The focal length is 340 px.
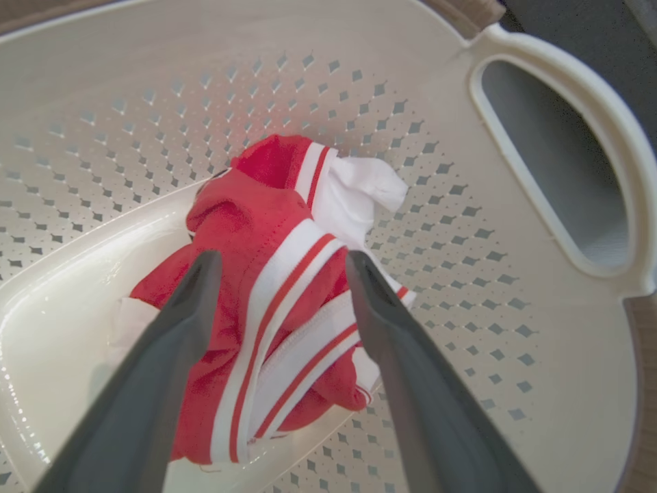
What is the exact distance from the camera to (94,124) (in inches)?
5.14

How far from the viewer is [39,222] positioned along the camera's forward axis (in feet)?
0.516

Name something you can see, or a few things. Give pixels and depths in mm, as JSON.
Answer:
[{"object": "basket wall", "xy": [63, 124], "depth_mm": 120}, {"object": "striped garment", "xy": [263, 302], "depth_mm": 127}, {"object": "basket handle", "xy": [605, 137], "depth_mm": 112}]

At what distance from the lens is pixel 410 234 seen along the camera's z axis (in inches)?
7.87

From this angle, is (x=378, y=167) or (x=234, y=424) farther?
(x=378, y=167)

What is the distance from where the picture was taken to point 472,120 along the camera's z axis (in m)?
0.143

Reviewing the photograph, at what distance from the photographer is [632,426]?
121 millimetres

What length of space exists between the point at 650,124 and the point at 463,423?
319 millimetres

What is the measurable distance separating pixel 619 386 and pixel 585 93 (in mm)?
104

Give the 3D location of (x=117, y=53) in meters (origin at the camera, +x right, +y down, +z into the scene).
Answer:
(-0.076, -0.070, 0.110)

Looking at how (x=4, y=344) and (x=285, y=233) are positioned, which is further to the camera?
(x=4, y=344)

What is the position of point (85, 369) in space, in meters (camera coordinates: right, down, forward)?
(-0.148, 0.076, 0.191)

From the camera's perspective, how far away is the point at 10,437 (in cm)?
16.2

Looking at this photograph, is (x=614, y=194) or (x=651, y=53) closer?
(x=651, y=53)

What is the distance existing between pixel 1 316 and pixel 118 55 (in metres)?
0.171

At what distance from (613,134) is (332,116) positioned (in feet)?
0.392

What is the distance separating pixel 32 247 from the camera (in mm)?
166

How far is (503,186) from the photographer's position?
0.148 m
